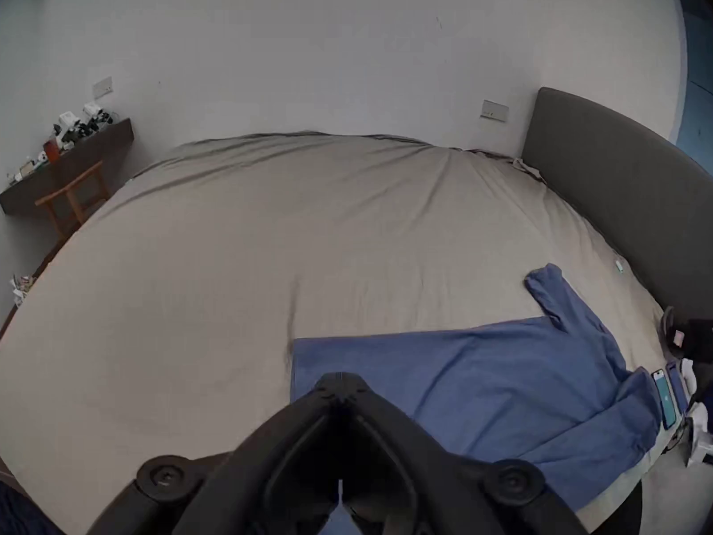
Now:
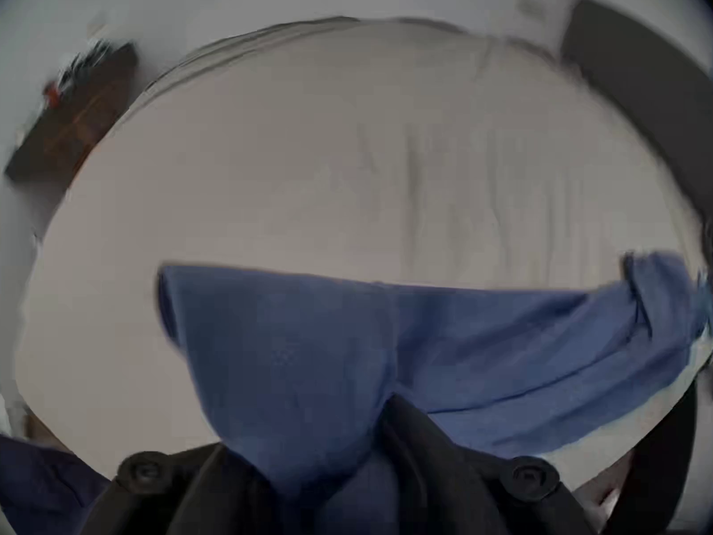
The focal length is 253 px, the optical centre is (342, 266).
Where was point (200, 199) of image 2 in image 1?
[157, 334]
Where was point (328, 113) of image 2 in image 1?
[278, 270]
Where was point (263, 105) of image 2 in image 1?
[226, 242]
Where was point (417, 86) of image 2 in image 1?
[365, 245]
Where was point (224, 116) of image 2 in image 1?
[191, 241]
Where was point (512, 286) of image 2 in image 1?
hidden
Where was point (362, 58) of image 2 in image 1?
[326, 200]
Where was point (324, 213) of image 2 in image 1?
[255, 383]
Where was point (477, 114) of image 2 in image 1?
[414, 282]
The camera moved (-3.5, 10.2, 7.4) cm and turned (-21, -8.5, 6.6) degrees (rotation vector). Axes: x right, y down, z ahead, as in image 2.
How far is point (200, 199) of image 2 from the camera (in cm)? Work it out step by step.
In image 1: (157, 334)
Lens distortion: too large to triangulate
Depth ≈ 31.5 cm
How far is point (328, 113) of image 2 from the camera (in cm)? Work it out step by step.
In image 1: (278, 270)
Lens distortion: too large to triangulate
Depth ≈ 36.3 cm
